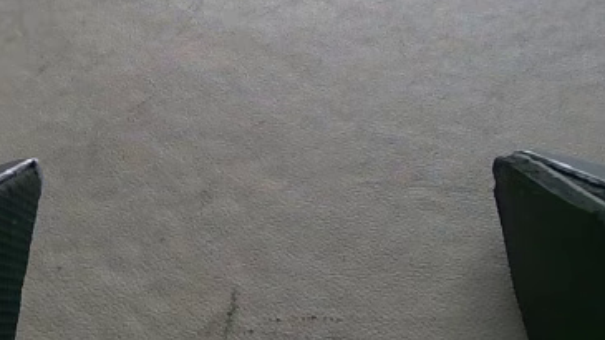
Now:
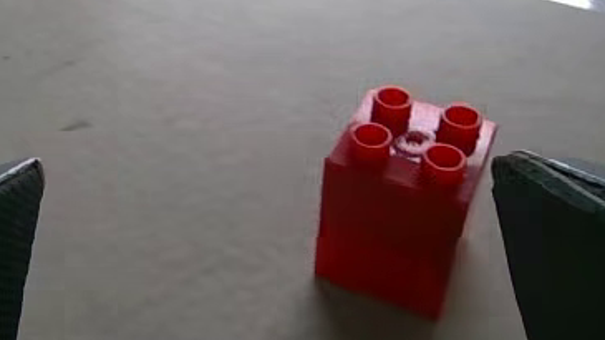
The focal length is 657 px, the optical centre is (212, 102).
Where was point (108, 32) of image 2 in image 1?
out of view
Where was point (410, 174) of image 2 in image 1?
moved
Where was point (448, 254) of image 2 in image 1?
moved
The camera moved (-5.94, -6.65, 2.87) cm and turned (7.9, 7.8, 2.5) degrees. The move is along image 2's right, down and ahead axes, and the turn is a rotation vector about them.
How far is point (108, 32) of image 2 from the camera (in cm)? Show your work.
Same point in image 1: out of view, so can't triangulate
Depth by eye ≈ 26.0 cm
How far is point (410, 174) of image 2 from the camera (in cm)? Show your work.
Same point in image 1: it moved, so can't triangulate
Depth by eye ≈ 14.0 cm
